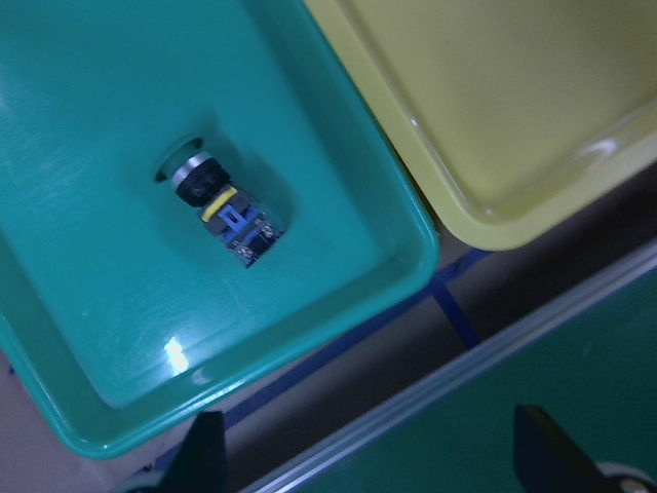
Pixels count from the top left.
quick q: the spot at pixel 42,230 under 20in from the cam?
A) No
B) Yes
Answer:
B
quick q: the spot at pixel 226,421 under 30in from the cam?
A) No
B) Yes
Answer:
B
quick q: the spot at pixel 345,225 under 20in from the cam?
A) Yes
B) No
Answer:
A
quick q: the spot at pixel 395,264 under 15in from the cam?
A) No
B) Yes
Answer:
B
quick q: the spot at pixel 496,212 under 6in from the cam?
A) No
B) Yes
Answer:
A
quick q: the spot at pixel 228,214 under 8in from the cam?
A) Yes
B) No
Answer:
B
